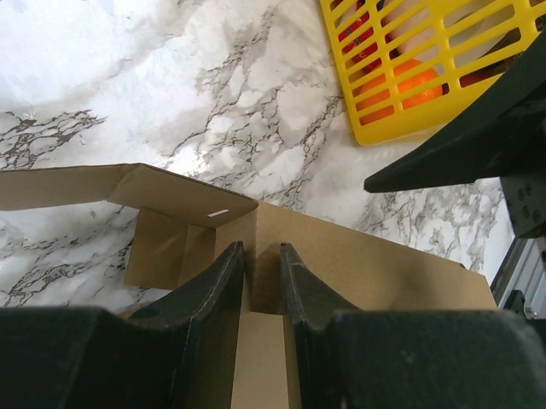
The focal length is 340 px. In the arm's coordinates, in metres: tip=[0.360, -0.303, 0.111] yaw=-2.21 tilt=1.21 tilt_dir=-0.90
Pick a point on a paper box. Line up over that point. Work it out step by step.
Paper box: at (190, 219)
Spot straight below the gripper: (261, 250)
Gap right in the image ≈ -0.011 m
Gap up in the image ≈ 0.024 m
Image right, in the arm's axes = (cos(yaw), sin(yaw)) = (cos(-2.21), sin(-2.21)) = (-0.597, -0.803)
Image up, in the arm's axes = (-sin(yaw), cos(yaw)) = (0.803, -0.597)
Move = gap right · image right + gap up · image up = -0.011 · (-0.597, -0.803) + 0.024 · (0.803, -0.597) = (0.026, -0.005) m
Goal = tip + move = (0.360, -0.303) + (0.026, -0.005) = (0.386, -0.308) m
Distance to move = √(0.026² + (-0.005)²) = 0.026 m
Lined up before moving (within 0.02 m)? 0.026 ≥ 0.02, so no
